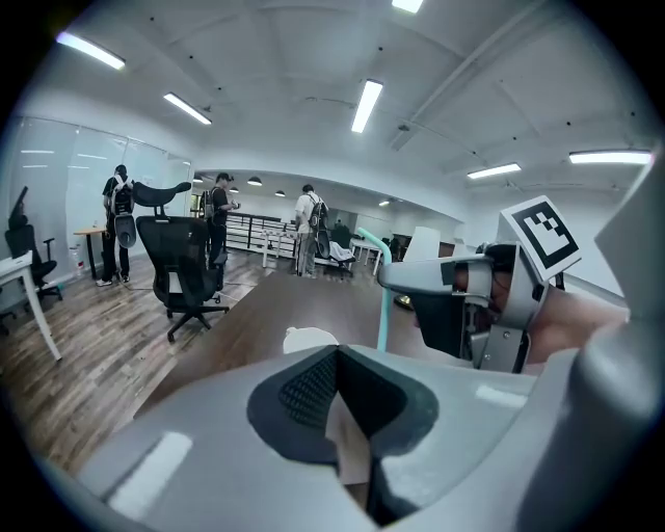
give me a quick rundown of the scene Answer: It's a large white room with wood-look flooring, bright ceiling lights and a glass or glossy wall on the left. A brown table is in front of the camera, with a black office chair beside it and a few people wearing backpacks standing further back. On the right, a hand is in a gripper device with a black and white square marker on it.
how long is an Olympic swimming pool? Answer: An Olympic swimming pool is 50 metres long.
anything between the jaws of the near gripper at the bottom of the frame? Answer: I can't see any object held between the near gripper's dark textured pads.
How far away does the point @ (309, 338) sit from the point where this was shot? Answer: about 27cm
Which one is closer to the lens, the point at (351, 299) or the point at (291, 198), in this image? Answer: the point at (351, 299)
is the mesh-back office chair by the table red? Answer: No, it's black.
